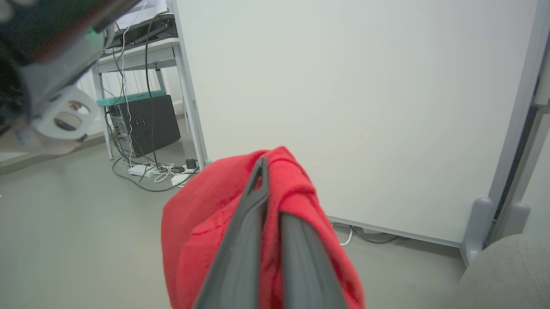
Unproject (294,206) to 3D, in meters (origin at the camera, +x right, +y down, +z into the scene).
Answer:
(0.007, 0.017, 0.068)

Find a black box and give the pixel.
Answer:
(148, 122)

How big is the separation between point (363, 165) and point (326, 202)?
7.77 inches

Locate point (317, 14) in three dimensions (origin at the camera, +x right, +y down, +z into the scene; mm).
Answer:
(120, -372, 553)

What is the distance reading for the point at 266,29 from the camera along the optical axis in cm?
63.0

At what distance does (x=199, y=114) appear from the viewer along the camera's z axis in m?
0.889

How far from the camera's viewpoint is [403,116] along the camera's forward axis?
54.9cm

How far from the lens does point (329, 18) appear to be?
544 mm

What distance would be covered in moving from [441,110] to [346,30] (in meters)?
0.315

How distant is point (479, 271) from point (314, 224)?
448 mm

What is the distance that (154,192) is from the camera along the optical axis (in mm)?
1224

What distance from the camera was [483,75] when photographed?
445mm

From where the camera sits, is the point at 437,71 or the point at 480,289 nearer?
the point at 480,289

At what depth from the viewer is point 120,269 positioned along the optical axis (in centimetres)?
73.4

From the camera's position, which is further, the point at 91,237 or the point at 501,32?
the point at 91,237

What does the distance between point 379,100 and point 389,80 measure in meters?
0.055

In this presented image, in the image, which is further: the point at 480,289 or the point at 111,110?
the point at 111,110

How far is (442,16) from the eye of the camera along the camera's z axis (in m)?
0.442
